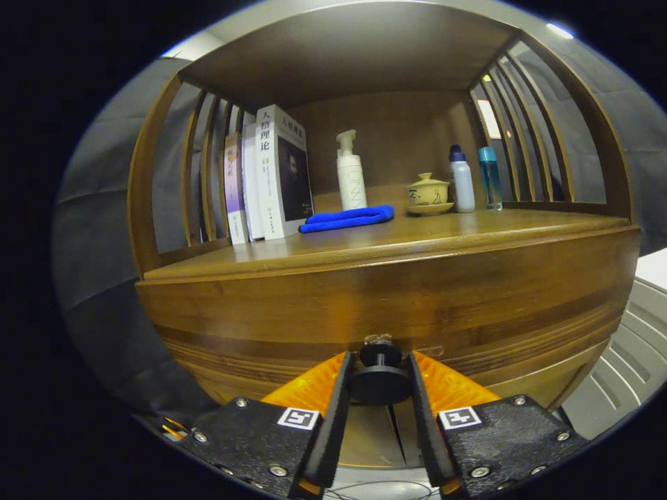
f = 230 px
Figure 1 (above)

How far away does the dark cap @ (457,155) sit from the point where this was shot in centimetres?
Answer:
around 32.4 centimetres
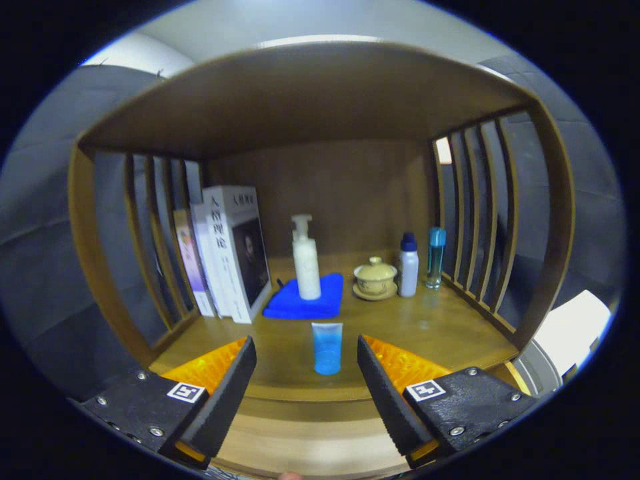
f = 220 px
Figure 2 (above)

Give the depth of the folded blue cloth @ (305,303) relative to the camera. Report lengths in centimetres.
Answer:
around 38.0 centimetres
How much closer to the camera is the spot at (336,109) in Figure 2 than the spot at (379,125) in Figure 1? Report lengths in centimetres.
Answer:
18.5 centimetres
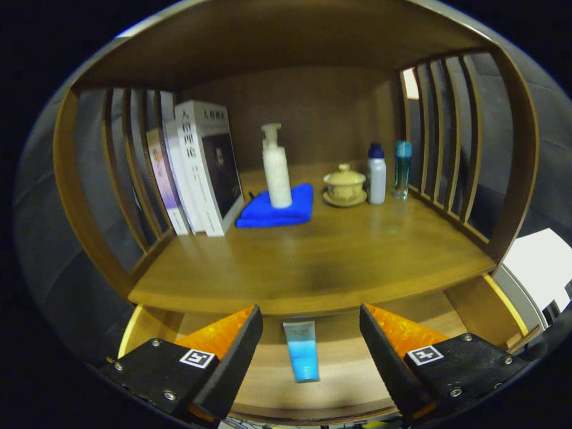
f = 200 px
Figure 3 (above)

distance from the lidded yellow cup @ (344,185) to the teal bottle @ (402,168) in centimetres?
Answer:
around 14.7 centimetres
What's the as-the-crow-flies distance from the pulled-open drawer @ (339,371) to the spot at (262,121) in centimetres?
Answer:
around 55.4 centimetres
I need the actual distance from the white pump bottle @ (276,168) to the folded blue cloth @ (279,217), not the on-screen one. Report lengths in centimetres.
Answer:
around 10.4 centimetres
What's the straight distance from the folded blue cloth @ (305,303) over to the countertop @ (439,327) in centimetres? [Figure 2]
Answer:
around 23.9 centimetres
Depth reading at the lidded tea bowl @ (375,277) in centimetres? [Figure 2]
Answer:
around 38.6 centimetres
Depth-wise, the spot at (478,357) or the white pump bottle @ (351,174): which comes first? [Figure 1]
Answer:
the spot at (478,357)
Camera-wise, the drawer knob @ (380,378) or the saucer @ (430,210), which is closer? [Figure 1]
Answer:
the drawer knob
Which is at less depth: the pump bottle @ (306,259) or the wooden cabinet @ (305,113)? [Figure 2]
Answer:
the wooden cabinet
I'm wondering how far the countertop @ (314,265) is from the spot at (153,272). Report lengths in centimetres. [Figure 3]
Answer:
around 25.5 centimetres
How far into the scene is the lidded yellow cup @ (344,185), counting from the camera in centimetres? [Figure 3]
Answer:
around 36.6 centimetres
